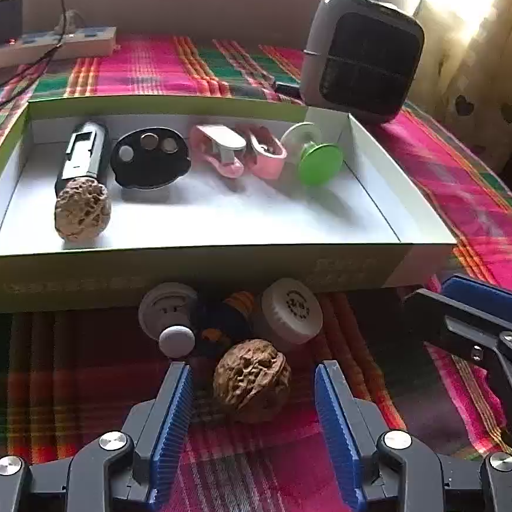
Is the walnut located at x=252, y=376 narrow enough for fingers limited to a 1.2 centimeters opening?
No

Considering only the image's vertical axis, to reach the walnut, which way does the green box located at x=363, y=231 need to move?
Down

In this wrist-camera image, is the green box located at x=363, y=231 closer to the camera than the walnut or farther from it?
Farther

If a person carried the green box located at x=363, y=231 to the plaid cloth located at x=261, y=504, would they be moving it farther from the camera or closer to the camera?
Closer

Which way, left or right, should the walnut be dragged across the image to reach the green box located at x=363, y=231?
Right

